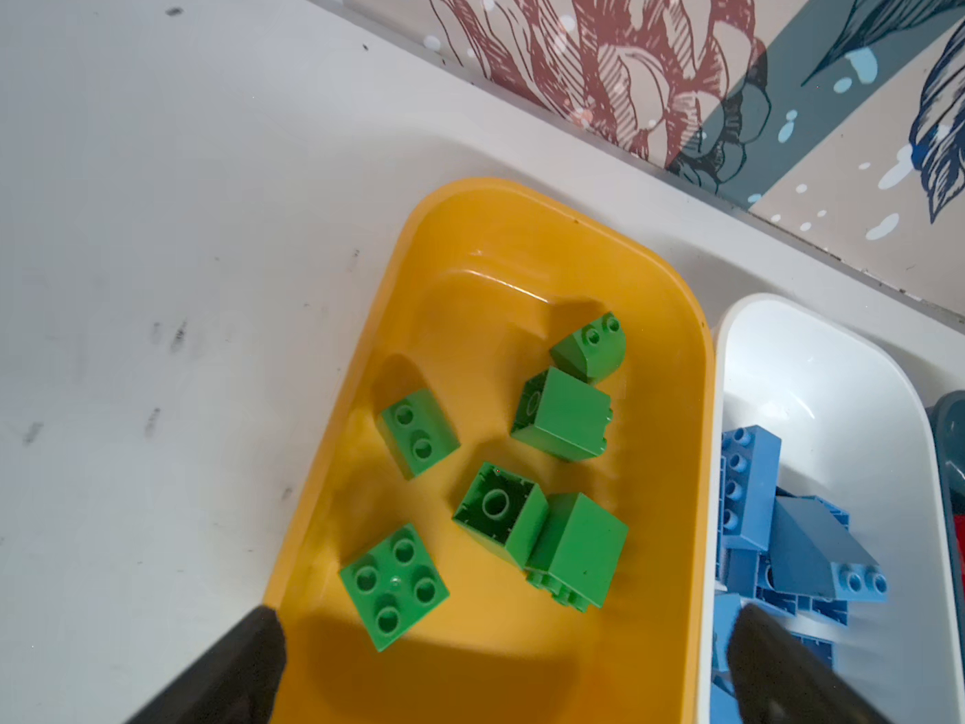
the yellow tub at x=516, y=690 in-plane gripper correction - Right by 1 cm and down by 14 cm
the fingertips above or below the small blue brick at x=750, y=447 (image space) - Below
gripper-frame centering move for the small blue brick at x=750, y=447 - Right by 15 cm and down by 8 cm
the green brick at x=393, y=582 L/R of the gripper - Left
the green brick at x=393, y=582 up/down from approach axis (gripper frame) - Down by 6 cm
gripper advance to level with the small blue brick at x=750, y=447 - 16 cm
